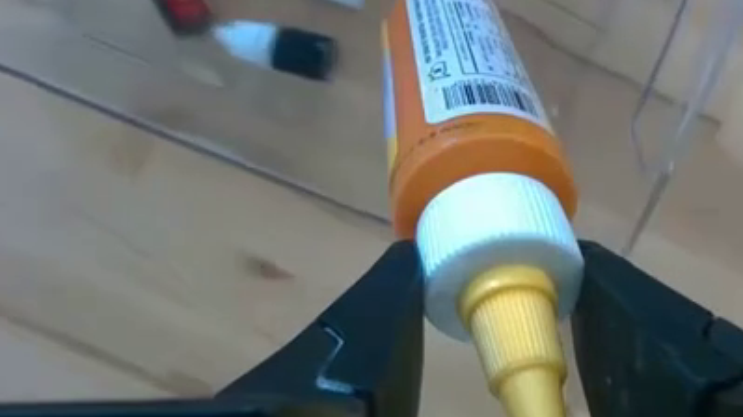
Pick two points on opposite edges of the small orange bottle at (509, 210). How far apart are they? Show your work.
True size ≈ 3.0 cm
Opposite edges: (418, 243), (574, 187)
Apparent size = sqrt((574 - 418)^2 + (243 - 187)^2) = 166 px
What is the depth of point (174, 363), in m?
0.276
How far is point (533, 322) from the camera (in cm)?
8.8
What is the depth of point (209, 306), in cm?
27.4
